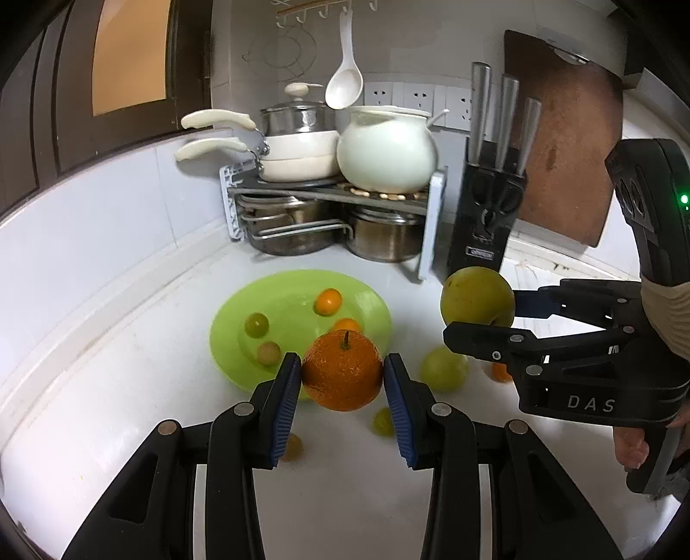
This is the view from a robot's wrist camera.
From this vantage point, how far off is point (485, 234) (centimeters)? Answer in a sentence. The camera sees point (485, 234) at a depth of 33.9 cm.
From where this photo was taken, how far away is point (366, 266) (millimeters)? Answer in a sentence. From the viewpoint of this photo, point (366, 266) is 455 mm away.
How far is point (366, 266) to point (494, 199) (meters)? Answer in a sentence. Between point (366, 266) and point (494, 199), the distance is 0.241 m.
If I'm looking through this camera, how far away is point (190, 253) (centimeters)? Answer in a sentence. Point (190, 253) lies at roughly 45.1 cm from the camera.
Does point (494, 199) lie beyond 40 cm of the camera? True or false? false
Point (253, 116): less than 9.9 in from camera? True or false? false
